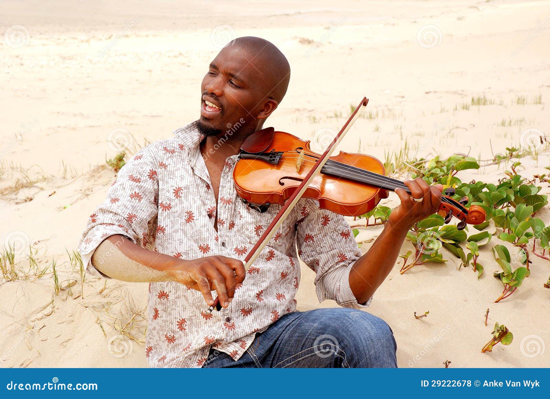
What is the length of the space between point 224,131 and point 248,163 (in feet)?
0.48

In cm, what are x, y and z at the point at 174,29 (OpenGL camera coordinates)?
(-353, 596, -1819)

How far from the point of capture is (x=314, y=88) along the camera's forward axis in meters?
9.66

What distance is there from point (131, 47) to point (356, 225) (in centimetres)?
1164

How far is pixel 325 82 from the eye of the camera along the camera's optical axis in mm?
10117

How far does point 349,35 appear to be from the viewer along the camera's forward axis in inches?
618

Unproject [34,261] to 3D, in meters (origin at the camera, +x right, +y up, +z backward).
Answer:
(-1.30, -0.34, -2.79)

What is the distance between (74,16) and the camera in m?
21.3

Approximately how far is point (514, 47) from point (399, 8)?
16.2m

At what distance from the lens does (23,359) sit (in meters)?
2.28

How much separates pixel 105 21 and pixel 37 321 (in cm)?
2061

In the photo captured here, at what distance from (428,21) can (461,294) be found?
1666cm

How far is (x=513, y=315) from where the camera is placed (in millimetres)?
2453

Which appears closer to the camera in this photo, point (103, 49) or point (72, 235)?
point (72, 235)

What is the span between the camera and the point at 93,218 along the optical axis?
5.49ft

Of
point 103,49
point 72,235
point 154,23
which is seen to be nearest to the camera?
point 72,235

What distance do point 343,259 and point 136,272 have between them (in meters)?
0.79

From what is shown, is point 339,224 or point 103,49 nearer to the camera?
point 339,224

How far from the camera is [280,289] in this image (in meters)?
1.90

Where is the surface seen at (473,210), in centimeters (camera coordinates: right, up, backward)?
(64, -4, -167)

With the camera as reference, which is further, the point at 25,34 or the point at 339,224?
the point at 25,34

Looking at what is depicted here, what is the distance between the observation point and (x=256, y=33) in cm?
1733

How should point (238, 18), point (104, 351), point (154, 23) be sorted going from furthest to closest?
point (238, 18), point (154, 23), point (104, 351)
